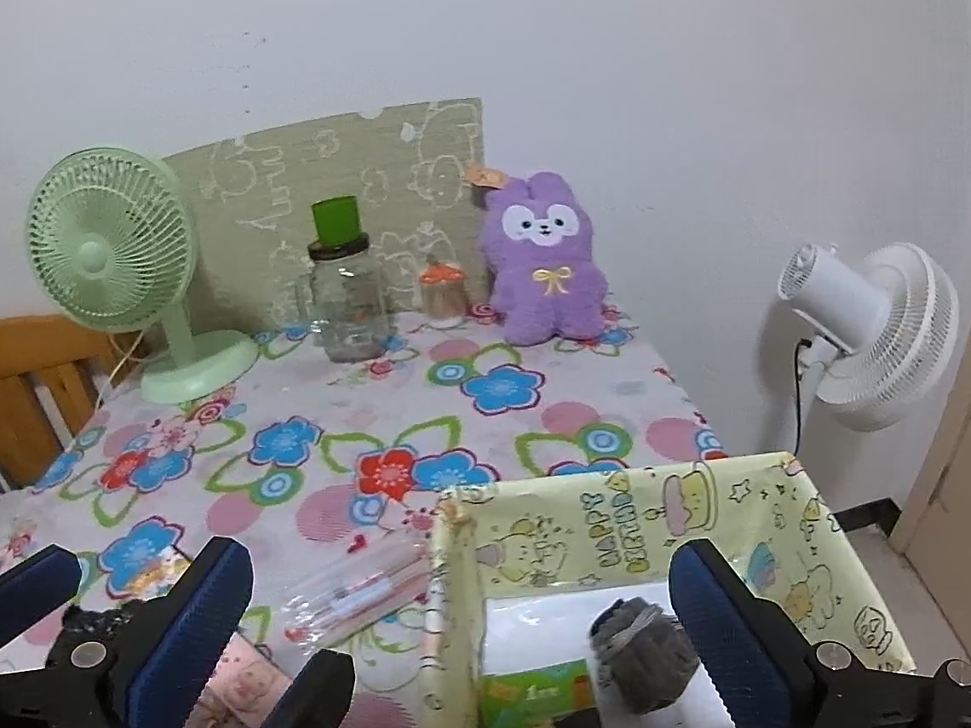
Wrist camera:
Ignore everything else; how wide is the purple plush rabbit? Reply in plain English.
12.9 cm or so.
Give the depth of the green packet relative to the camera. Reply in plain English.
Roughly 20.4 cm from the viewpoint.
If I'm looking through this camera, how far away is the purple plush rabbit? Reply in plain English.
About 57.5 cm from the camera.
What's the camera depth reading for the yellow cartoon-print box? Reply in plain English.
About 25.8 cm.
Report the depth value at the green desk fan. Reply in plain English.
Roughly 42.7 cm.
